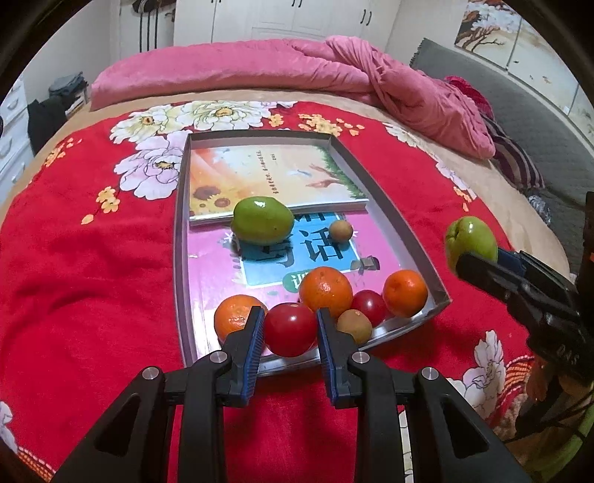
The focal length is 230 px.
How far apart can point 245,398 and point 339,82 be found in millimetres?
807

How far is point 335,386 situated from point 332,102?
676mm

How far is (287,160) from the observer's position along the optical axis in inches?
11.43

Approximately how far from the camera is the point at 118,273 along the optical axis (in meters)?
0.166

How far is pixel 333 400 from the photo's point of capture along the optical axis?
0.210 ft

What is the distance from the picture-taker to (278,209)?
18.8 cm

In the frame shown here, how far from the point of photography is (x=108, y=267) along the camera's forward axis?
165mm

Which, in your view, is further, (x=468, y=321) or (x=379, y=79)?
(x=379, y=79)

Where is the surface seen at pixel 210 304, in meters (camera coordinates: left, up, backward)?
(0.063, -0.039, -0.167)

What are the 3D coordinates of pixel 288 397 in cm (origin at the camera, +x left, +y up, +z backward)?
(0.3, -10.2, -14.1)

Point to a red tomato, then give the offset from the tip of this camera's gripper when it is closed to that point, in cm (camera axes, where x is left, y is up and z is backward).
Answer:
[289,329], offset (0.1, -0.1, 2.4)

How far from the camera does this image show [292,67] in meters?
0.515

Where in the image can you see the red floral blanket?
(92, 260)

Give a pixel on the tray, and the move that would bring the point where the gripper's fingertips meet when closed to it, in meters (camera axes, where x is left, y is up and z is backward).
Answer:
(408,230), offset (-0.126, 0.060, -0.095)

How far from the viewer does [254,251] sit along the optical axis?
0.672 feet

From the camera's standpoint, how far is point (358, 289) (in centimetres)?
20.1

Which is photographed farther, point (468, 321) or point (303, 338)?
point (468, 321)

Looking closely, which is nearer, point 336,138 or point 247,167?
point 247,167

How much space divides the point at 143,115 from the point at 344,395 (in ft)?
1.639

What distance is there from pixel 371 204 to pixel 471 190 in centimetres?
31.7
